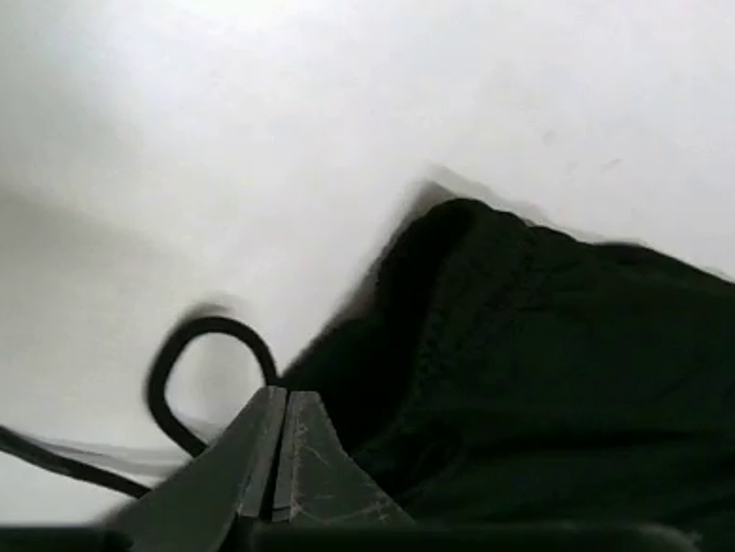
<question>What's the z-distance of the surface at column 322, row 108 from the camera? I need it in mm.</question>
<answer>Its depth is about 227 mm.</answer>
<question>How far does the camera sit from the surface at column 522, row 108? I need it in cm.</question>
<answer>Its depth is about 25.9 cm.</answer>
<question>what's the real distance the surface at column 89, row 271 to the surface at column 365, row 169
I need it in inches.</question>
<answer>Around 3.6 in, point to point.</answer>
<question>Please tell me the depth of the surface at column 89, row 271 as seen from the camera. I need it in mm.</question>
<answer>About 219 mm.</answer>
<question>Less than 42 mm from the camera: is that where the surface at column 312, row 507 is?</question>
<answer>no</answer>
